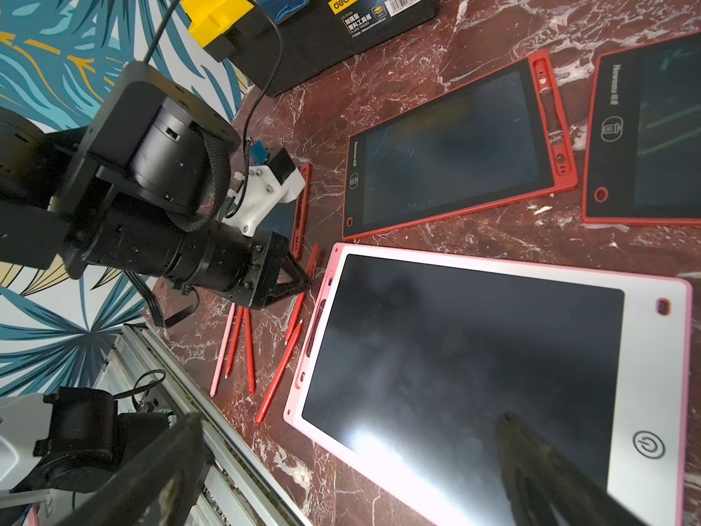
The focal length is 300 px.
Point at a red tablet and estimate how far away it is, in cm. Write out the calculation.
Position in the image: (475, 150)
Edges: (347, 169), (564, 117)
Span in pixels = √((564 - 347)² + (169 - 117)²) = 223 px
Physical span ≈ 22.3 cm
Distance from the camera = focal length × physical span / span in pixels = 300 × 22.3 / 223 = 30.0 cm
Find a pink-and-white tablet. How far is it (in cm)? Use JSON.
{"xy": [446, 340], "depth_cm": 24.6}
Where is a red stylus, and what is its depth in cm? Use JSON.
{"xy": [291, 346], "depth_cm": 33.9}
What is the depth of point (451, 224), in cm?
28.0
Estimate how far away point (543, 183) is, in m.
0.24
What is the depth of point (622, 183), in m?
0.21
